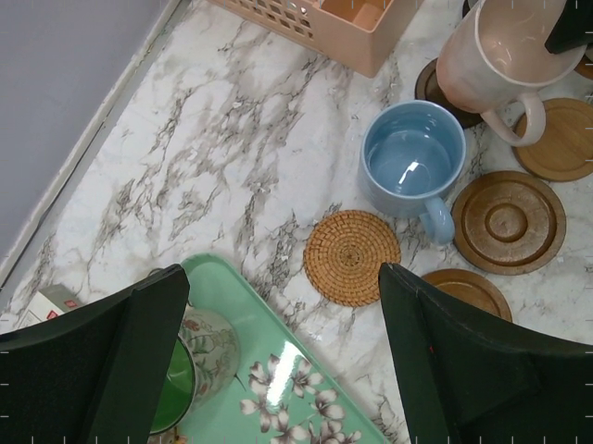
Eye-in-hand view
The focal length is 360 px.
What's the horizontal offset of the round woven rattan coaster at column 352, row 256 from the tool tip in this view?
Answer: right 6.7 centimeters
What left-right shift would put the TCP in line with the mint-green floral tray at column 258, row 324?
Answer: left 3.9 centimeters
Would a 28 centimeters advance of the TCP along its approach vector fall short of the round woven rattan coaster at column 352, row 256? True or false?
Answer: false
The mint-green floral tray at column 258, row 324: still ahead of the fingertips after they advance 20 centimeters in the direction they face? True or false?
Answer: false
